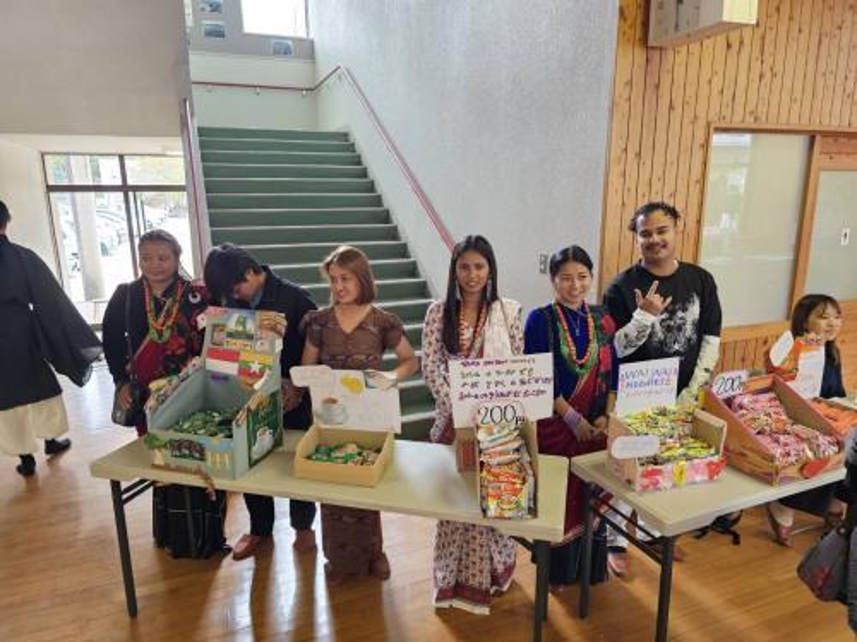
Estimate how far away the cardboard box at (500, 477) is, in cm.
163.5
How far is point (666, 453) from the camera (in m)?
1.674
